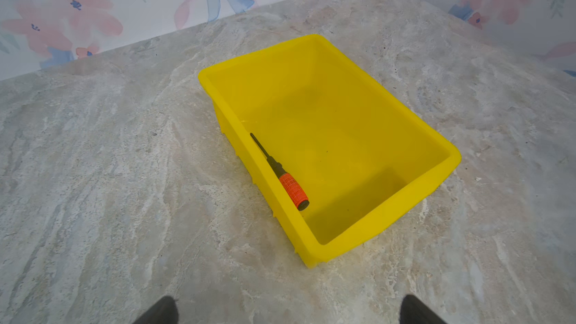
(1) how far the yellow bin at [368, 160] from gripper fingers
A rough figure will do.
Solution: About 0.23 metres.
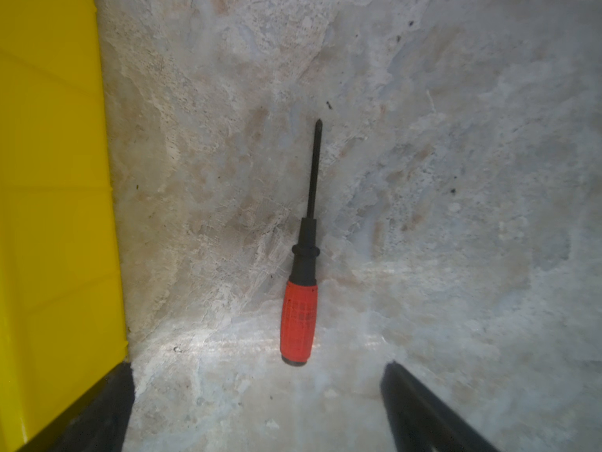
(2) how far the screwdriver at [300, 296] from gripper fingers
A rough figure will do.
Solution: About 0.05 metres.
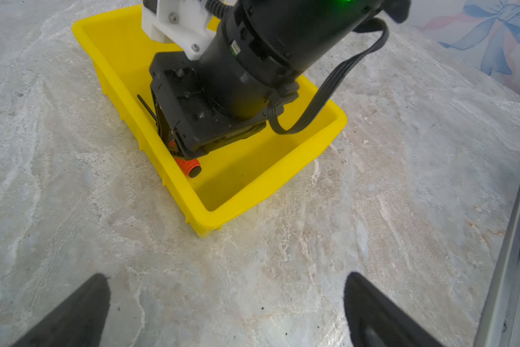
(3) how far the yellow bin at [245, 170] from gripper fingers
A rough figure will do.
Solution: About 0.18 metres.
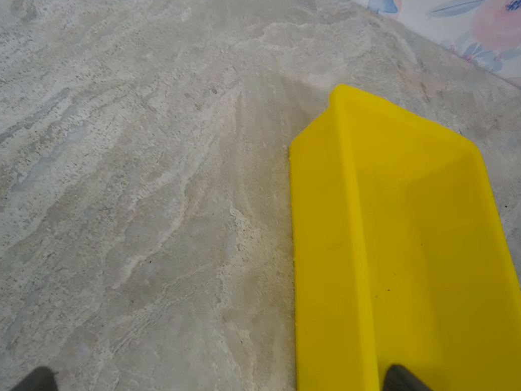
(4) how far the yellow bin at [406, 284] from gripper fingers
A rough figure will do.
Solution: About 0.28 metres.
